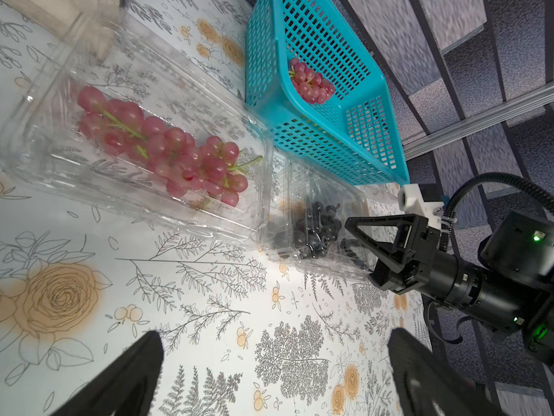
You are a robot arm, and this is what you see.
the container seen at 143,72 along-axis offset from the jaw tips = 20.7 cm
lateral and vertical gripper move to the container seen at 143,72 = 13.1 cm left, 9.4 cm up
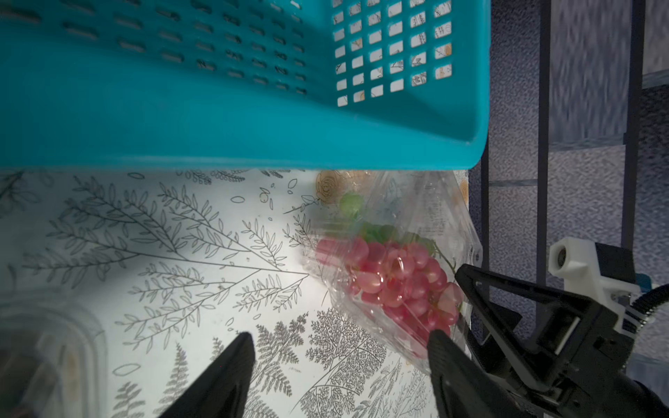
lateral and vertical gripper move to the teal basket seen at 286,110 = 1.0 cm left, 8.3 cm up
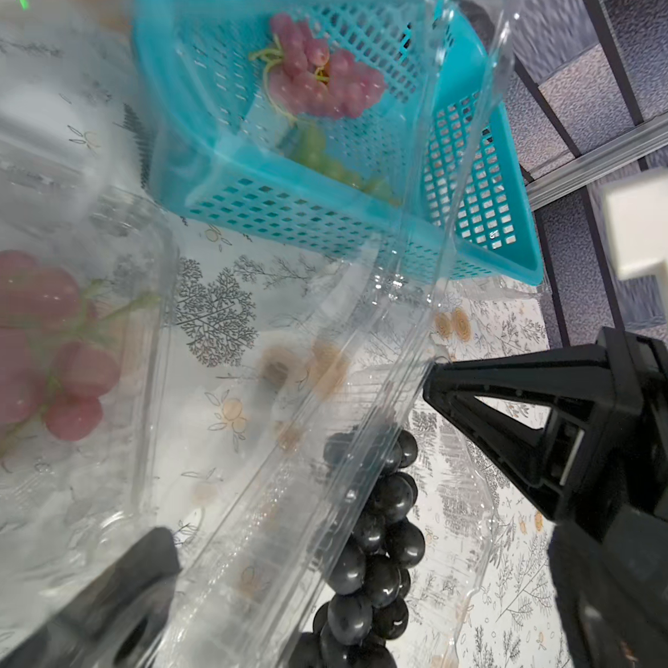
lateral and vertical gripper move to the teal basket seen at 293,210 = 3.6 cm left, 4.4 cm up
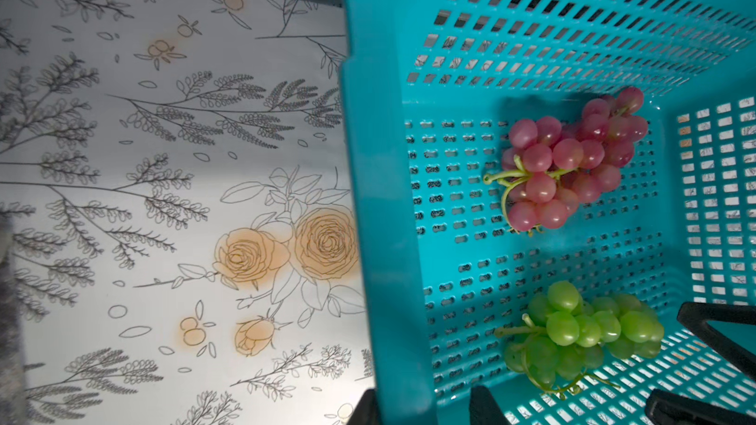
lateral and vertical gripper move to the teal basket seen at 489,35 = 3.6 cm right, 9.5 cm up
